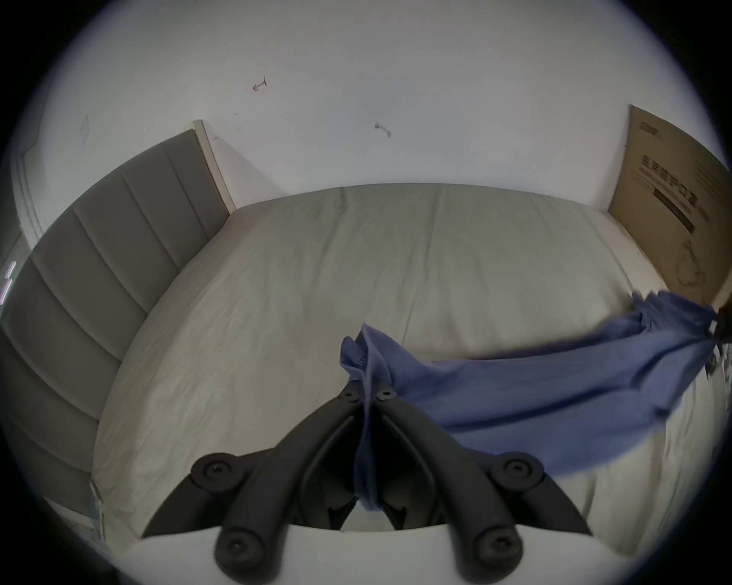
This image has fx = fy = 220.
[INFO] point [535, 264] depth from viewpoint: 11.8 in
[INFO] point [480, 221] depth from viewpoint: 15.8 in
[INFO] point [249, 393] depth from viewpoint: 8.6 in
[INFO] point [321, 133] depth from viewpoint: 19.9 in
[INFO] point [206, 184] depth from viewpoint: 20.8 in
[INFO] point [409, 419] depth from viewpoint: 2.8 in
